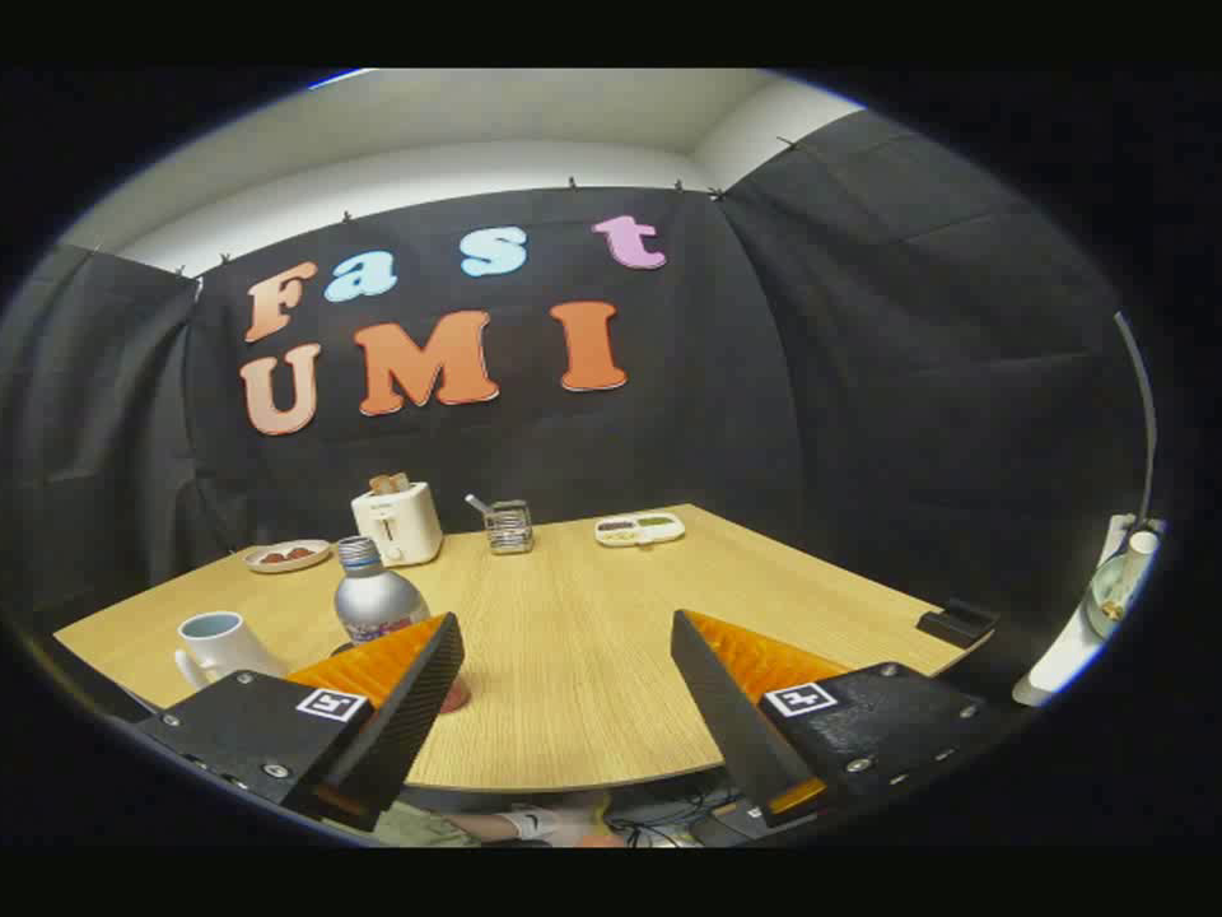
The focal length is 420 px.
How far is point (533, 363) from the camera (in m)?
0.98
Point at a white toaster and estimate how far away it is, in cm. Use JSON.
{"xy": [400, 521], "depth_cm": 72.0}
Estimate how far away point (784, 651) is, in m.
0.10
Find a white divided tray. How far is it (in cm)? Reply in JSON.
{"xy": [639, 527], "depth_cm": 72.8}
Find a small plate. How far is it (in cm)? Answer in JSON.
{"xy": [288, 555], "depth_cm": 76.2}
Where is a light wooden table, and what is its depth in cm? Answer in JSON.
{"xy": [568, 636], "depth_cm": 40.0}
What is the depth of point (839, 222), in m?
0.62
